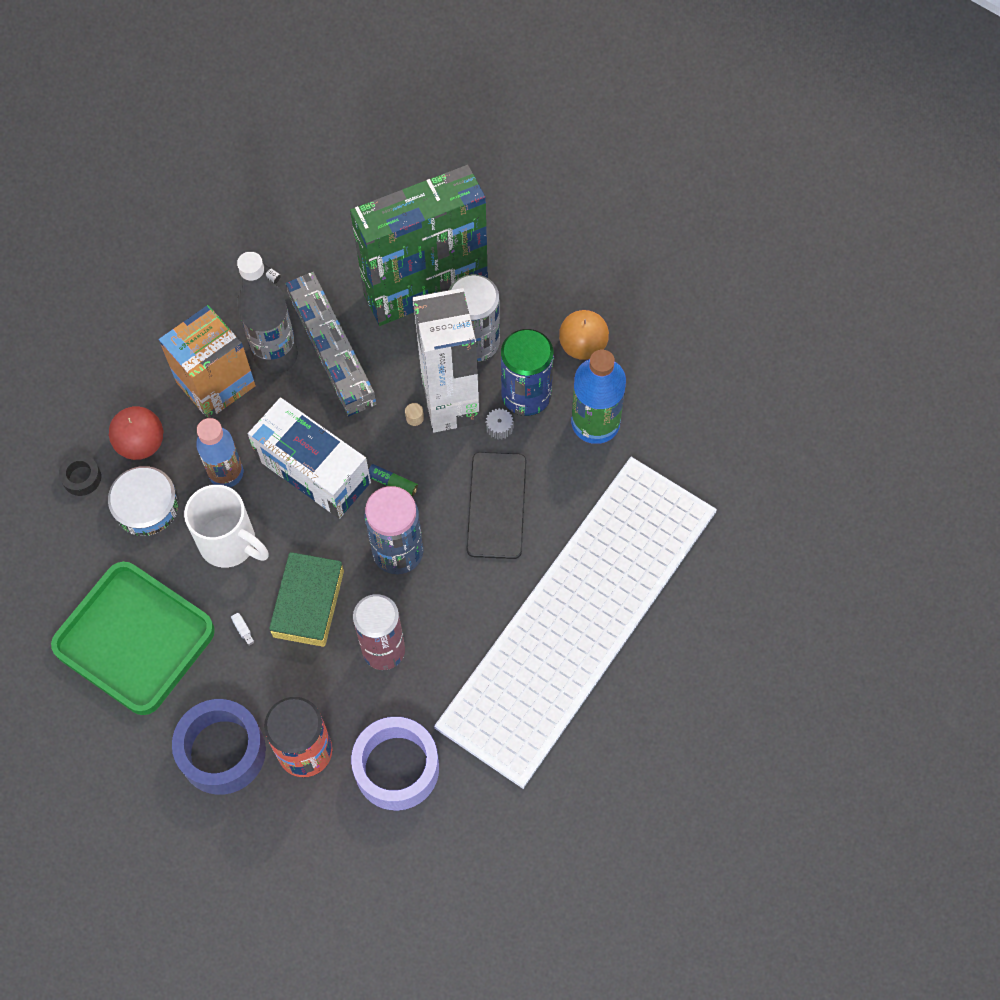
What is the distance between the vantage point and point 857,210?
2.262 m

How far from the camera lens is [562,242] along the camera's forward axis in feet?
7.367

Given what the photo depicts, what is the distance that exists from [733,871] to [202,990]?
62.5cm

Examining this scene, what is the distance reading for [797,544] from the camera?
2066mm

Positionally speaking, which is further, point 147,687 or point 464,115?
point 464,115

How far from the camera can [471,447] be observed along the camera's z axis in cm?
212.4

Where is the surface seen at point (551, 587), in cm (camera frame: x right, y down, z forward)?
(6.4, 10.9, 202.8)

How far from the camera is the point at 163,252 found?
2.244 meters

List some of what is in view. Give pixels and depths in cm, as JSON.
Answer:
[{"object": "battery", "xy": [392, 479], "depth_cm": 208.7}]

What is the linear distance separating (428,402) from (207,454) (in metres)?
0.289

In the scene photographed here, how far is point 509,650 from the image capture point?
199.6 centimetres

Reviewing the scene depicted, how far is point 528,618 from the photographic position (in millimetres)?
2012

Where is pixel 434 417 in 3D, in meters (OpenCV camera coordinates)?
(-0.084, -0.106, 2.092)

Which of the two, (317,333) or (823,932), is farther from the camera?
(317,333)

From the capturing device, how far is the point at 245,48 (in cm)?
238.1

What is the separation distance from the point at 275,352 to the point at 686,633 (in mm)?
639

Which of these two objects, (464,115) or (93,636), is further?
(464,115)

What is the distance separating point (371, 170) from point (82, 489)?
60.9cm
